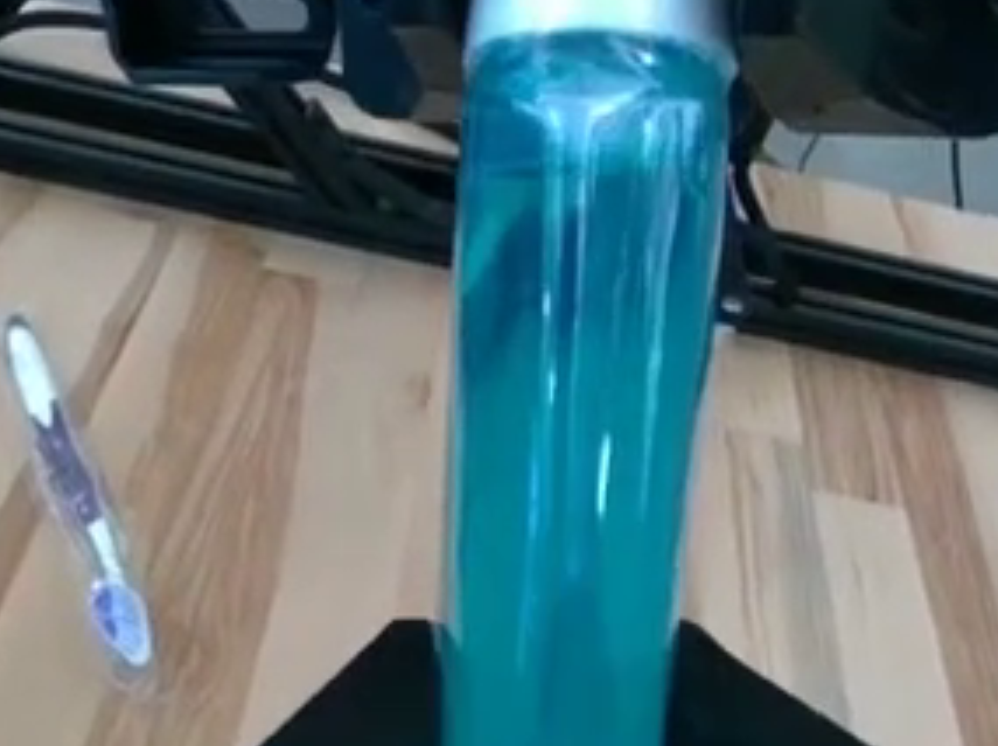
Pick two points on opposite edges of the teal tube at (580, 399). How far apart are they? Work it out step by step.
Real size ≈ 1.9 cm
Endpoints: (453, 393), (697, 406)
Size in the image = √((697 - 453)² + (406 - 393)²) = 244 px
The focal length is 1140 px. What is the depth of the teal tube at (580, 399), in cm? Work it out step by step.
Distance from the camera = focal length × real size / size in the image = 1140 × 1.9 / 244 = 8.9 cm
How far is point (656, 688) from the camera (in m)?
0.092
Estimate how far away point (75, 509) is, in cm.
41.9
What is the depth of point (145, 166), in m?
0.555
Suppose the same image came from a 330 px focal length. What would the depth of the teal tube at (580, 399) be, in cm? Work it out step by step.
Distance from the camera = focal length × real size / size in the image = 330 × 1.9 / 244 = 2.6 cm
